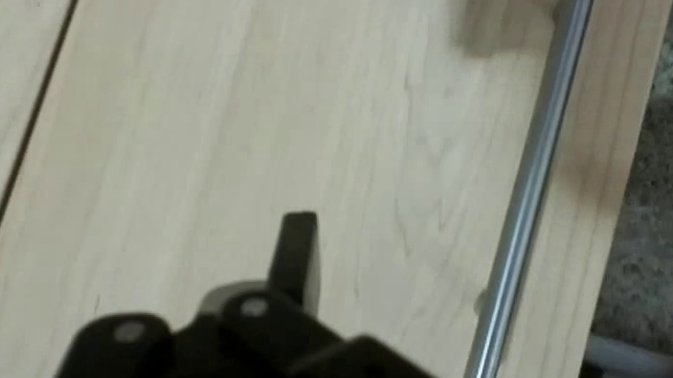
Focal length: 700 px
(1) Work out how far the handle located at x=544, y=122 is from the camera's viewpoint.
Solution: 11.7 inches
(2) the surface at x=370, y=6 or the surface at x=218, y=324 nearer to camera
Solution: the surface at x=218, y=324
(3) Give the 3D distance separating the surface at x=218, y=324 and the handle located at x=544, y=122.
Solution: 8.6 inches
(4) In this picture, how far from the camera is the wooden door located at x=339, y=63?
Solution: 12.5 inches
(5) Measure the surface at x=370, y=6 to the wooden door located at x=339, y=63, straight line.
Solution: 1.2 inches
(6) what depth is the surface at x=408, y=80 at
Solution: 12.6 inches
